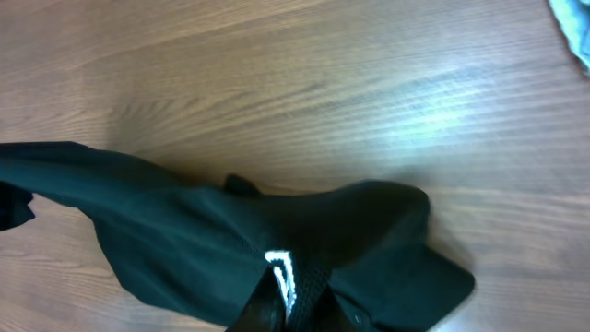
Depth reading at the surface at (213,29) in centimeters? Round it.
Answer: Approximately 41 cm.
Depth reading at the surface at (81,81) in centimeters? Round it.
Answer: Approximately 53 cm.
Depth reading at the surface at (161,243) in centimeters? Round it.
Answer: Approximately 42 cm.
